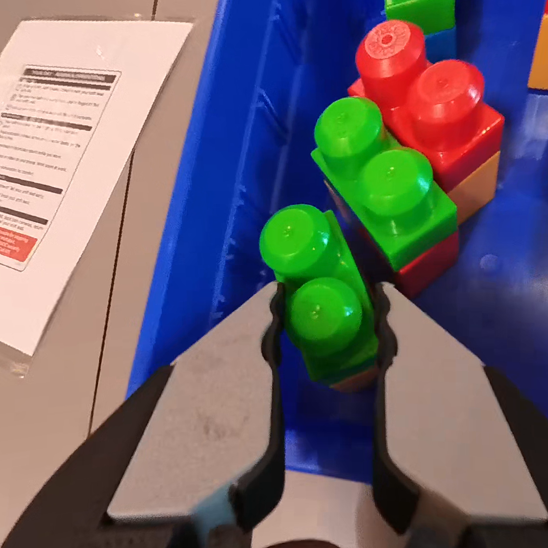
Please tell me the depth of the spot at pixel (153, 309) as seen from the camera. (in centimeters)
13.5
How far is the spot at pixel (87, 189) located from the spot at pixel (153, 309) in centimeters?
23.3
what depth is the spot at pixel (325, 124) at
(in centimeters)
15.8
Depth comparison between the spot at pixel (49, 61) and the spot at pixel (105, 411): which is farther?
spot at pixel (49, 61)
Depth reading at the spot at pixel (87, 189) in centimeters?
33.3
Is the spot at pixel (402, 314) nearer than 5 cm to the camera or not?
no
